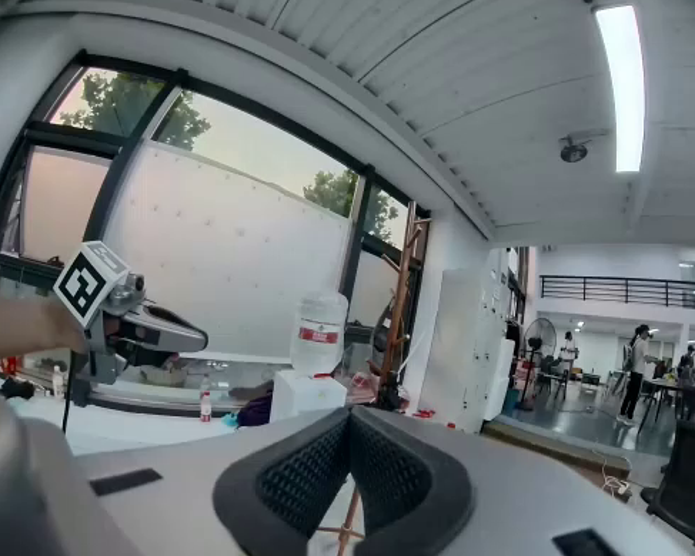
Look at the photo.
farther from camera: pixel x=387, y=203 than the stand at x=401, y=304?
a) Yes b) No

a)

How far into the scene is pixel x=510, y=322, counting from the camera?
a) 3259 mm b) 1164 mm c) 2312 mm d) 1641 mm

a)

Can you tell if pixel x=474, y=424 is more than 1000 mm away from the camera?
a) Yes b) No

a)

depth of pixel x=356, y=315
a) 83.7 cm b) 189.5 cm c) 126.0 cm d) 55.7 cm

b)

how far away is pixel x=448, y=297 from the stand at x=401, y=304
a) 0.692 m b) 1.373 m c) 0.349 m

b)

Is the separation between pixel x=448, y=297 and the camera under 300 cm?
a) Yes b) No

a)

